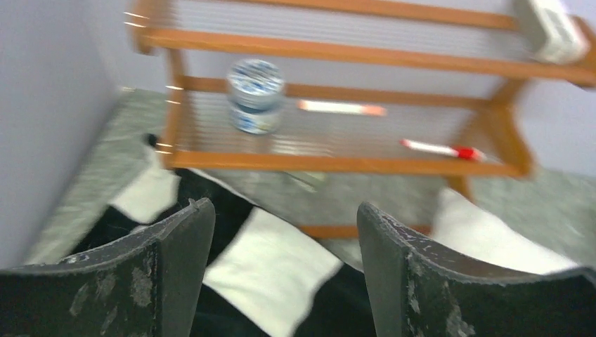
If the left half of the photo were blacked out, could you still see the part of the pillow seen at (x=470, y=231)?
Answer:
Yes.
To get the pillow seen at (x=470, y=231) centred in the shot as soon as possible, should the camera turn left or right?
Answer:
Right.
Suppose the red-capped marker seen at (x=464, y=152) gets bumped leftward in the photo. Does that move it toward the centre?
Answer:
Yes.
